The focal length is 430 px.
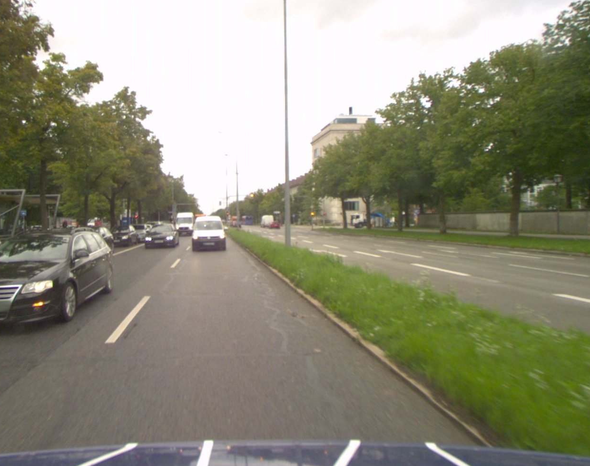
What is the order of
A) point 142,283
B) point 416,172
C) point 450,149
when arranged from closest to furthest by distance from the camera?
1. point 142,283
2. point 450,149
3. point 416,172

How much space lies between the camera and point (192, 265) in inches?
615

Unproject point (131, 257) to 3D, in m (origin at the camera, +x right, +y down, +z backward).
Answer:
(-7.95, 1.17, -19.74)

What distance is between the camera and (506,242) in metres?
28.1

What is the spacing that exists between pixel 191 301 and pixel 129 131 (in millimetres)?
30276

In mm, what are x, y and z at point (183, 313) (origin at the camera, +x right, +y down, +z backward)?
(-2068, 1468, -7669)

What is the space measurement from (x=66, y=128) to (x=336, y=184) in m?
39.9

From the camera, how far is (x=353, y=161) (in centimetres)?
4731

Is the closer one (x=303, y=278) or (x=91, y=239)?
(x=91, y=239)

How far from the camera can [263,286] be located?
10.6m

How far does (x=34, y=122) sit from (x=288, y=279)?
884cm

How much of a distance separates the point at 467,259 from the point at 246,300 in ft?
40.9

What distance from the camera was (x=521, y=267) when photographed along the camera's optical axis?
53.6 feet

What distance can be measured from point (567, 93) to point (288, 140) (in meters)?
13.8

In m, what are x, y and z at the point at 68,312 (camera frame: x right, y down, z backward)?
(-3.59, 1.26, -6.28)

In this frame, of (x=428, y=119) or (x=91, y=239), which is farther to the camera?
(x=428, y=119)

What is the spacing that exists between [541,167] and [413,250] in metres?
11.0

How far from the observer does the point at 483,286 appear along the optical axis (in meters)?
11.3

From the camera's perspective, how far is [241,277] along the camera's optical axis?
39.9 feet

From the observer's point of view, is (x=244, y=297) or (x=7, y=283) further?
(x=244, y=297)

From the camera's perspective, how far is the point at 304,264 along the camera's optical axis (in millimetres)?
12840

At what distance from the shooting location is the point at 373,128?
4530 centimetres

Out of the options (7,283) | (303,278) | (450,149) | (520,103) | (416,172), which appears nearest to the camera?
(7,283)
